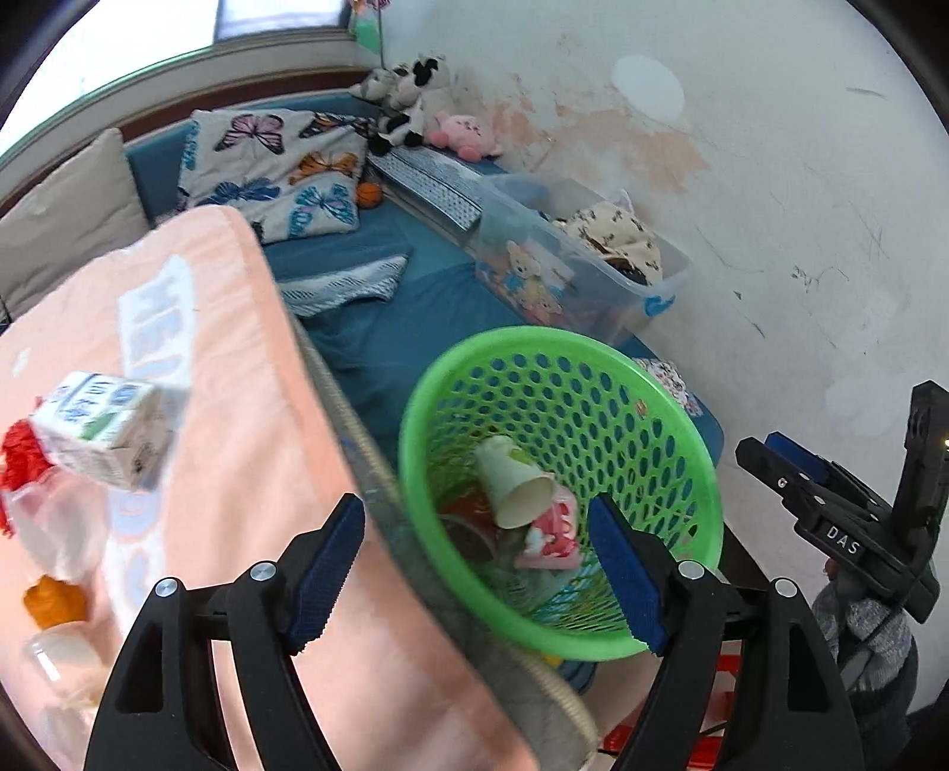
The paper cup length (cm)?
About 10.2cm.
Find the distance between the pink packet and the camera. Give it in cm.
About 37.7cm.
Let me know the depth of the paper cup. Give it in cm.
About 34.5cm.
4.2cm of clearance, enough for the paper cup?
No.
